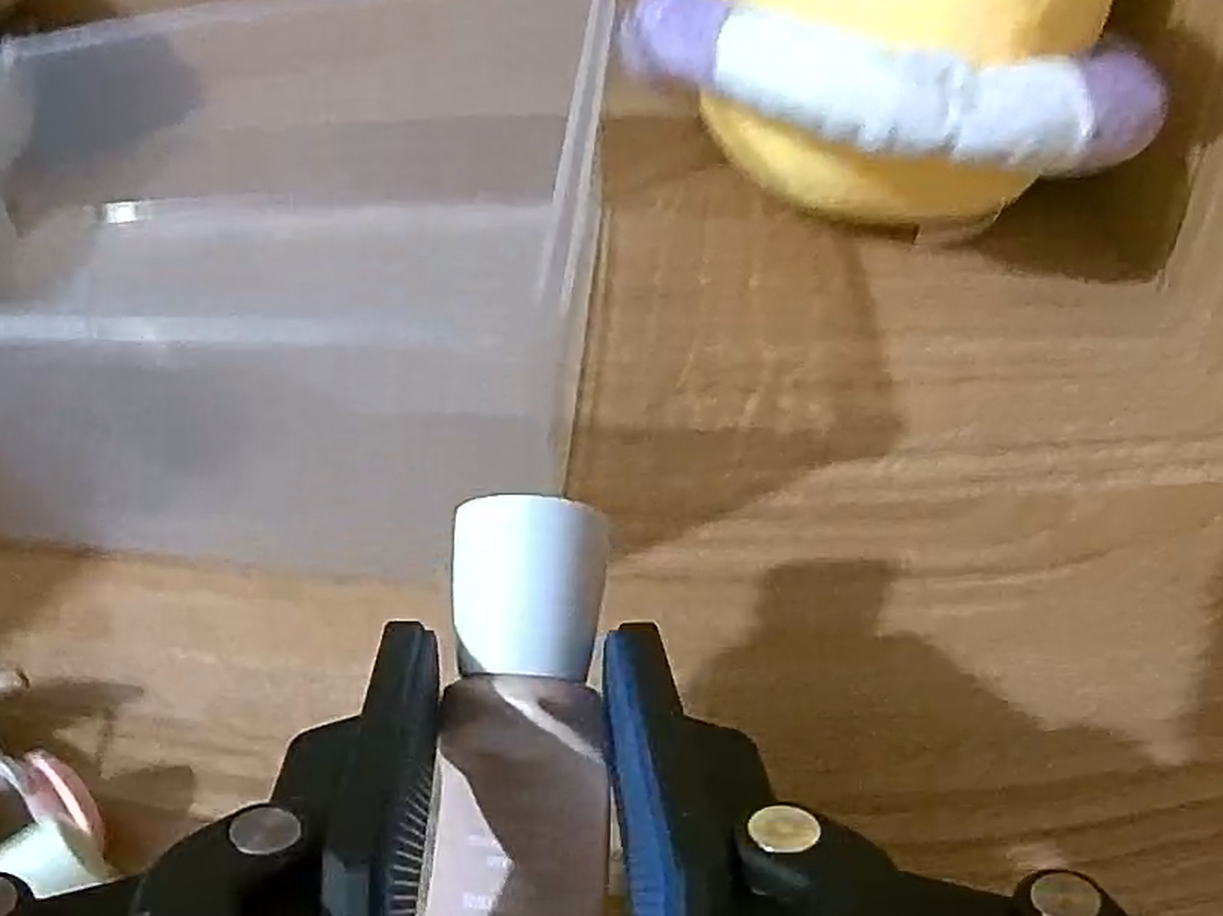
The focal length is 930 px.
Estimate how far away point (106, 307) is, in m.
0.281
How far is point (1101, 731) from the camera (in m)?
0.148
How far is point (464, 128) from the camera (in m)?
0.282
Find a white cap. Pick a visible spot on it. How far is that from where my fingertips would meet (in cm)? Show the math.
Where the fingertips would meet: pixel (517, 683), depth ≈ 12.9 cm
White cap: pixel (530, 557), depth ≈ 12.2 cm
Ahead = object depth - fingertip depth = 12.2 - 12.9 = -0.7 cm
Right of the fingertips ≈ 0.2 cm
Down from the fingertips ≈ -1.9 cm
Total distance = √(ahead² + right² + down²) = √((-0.7)² + 0.2² + (-1.9)²) = 2.0 cm
